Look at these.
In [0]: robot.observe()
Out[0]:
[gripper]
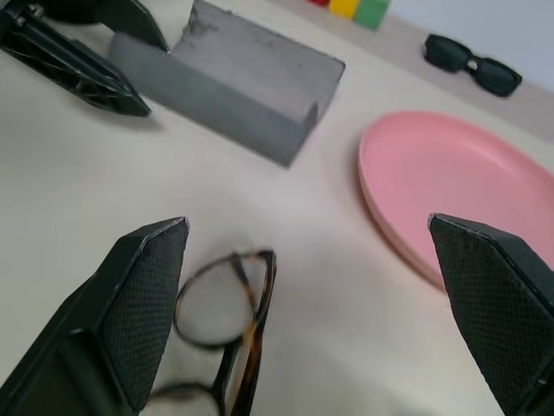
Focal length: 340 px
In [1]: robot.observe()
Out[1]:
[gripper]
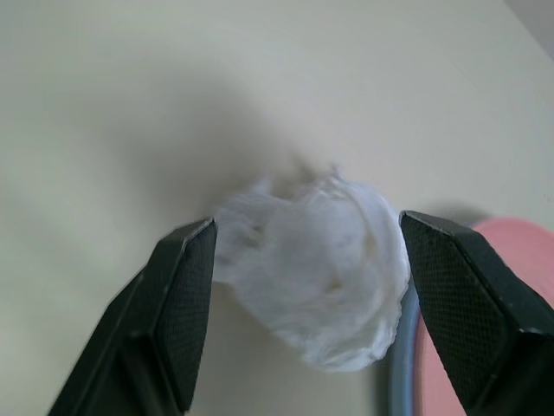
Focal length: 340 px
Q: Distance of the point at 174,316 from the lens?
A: approx. 0.065 m
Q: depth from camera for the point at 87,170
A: approx. 0.122 m
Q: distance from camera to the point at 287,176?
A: approx. 0.163 m
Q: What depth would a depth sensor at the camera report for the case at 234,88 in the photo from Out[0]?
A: approx. 0.231 m
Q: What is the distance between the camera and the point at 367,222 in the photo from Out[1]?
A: approx. 0.131 m
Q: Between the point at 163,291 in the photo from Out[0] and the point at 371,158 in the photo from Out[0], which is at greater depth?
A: the point at 371,158 in the photo from Out[0]
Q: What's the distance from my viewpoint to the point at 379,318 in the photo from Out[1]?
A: approx. 0.121 m
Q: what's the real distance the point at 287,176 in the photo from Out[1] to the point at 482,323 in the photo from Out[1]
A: approx. 0.111 m
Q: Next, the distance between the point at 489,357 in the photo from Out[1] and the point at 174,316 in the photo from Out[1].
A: approx. 0.058 m
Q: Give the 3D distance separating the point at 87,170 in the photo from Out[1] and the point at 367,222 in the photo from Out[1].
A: approx. 0.105 m
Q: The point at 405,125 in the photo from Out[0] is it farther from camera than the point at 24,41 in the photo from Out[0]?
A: yes
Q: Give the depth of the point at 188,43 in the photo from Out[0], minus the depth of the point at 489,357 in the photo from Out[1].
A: 0.238 m
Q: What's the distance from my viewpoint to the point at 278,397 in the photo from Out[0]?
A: approx. 0.144 m
